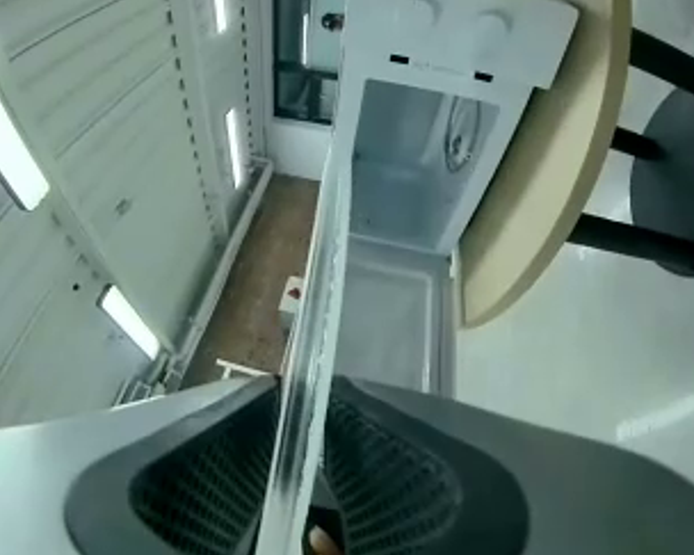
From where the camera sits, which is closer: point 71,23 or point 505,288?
point 505,288

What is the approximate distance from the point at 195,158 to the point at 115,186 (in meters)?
1.46

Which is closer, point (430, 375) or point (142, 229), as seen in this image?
point (430, 375)

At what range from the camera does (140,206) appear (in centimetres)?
290.5

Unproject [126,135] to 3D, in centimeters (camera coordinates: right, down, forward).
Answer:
(-184.2, -114.4, 236.7)

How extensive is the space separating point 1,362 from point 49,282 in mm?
660

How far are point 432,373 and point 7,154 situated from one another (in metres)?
1.88

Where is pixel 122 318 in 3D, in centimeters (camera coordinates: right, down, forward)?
(-178.9, 38.7, 246.2)

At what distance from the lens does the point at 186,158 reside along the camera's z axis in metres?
3.53

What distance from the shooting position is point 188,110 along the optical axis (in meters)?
3.22

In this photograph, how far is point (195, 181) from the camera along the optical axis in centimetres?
392.3

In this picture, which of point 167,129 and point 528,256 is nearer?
point 528,256

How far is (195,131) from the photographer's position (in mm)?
3483

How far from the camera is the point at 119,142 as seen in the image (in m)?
2.32

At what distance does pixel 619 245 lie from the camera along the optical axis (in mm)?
724

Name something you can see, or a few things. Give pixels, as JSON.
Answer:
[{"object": "microwave", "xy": [434, 126]}]

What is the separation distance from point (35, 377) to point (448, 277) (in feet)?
9.79

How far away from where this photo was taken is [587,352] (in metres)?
1.20
